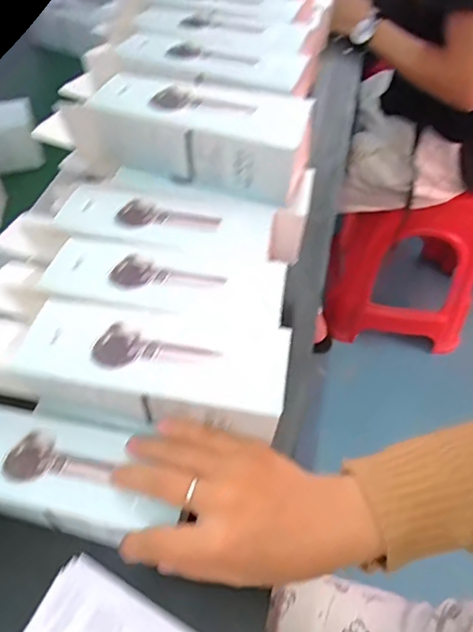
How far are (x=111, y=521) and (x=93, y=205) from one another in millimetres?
227

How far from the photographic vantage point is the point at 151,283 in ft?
1.10

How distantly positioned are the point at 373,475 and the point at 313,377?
1030 mm

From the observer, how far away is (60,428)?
335 millimetres

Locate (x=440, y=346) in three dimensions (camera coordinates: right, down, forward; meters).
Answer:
(0.533, 0.079, 1.287)

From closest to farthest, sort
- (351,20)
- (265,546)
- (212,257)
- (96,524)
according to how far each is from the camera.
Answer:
(265,546) → (96,524) → (212,257) → (351,20)

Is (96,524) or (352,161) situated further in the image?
(352,161)

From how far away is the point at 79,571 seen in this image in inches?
13.02

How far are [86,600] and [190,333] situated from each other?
18.8cm

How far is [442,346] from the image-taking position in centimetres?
128.8

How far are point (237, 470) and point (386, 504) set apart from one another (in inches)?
3.48

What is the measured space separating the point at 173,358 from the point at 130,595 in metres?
0.16

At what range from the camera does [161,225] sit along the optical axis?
1.216 ft

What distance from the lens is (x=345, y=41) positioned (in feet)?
2.76

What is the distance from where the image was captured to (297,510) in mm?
283

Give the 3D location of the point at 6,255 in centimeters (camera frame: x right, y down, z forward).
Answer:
(-19.5, -5.2, 42.0)

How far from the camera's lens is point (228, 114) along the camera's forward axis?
36.0 centimetres

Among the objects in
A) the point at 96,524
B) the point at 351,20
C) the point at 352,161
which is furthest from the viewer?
the point at 352,161

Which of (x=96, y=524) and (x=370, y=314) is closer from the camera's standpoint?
(x=96, y=524)

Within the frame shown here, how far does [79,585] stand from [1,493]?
0.08m

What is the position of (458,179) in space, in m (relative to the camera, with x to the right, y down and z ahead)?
(0.428, -0.262, 0.954)

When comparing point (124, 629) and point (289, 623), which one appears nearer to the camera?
point (124, 629)

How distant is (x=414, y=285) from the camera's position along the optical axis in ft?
4.76
